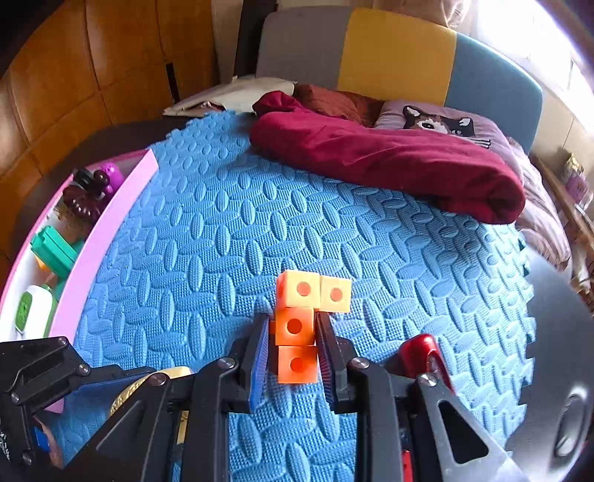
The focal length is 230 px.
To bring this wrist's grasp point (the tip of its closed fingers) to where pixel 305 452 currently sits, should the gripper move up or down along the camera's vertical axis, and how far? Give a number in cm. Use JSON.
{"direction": "down", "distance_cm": 7.3}

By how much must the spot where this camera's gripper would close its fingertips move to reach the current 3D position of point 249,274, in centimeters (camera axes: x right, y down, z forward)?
(-3.1, -2.5, 3.1)

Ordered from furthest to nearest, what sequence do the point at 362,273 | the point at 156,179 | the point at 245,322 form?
1. the point at 156,179
2. the point at 362,273
3. the point at 245,322

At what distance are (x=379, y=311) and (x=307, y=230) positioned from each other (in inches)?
3.32

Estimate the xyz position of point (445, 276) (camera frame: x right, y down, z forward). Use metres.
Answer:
(0.129, 0.014, 0.159)

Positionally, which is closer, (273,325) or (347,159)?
(273,325)

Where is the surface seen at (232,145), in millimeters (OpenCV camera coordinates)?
(-78, -150, 268)

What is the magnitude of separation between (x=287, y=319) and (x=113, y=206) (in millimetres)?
201

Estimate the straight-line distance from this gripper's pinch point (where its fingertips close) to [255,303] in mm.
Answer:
31

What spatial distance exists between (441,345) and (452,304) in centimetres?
3.7

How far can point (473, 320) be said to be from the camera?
0.136 m

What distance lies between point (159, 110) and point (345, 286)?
1.306m

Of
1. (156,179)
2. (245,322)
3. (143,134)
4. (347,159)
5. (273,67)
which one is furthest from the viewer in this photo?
(273,67)

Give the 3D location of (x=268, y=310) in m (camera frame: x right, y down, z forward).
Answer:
(-0.015, 0.033, 0.145)

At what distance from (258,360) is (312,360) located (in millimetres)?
38

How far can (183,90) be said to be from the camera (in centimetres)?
89.7

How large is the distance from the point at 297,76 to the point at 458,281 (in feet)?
2.958

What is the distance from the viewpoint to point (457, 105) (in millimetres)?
463

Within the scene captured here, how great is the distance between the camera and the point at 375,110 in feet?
1.906

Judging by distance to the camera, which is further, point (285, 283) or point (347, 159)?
point (347, 159)

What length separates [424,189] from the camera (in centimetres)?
18.8

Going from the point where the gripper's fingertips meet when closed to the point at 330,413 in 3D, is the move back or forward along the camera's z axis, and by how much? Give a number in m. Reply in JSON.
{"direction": "back", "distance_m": 0.022}

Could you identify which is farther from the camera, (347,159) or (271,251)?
(347,159)

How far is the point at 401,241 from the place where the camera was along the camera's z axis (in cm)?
17.8

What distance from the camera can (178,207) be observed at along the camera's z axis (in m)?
0.199

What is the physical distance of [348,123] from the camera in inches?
10.56

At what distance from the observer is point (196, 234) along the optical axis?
18.0 centimetres
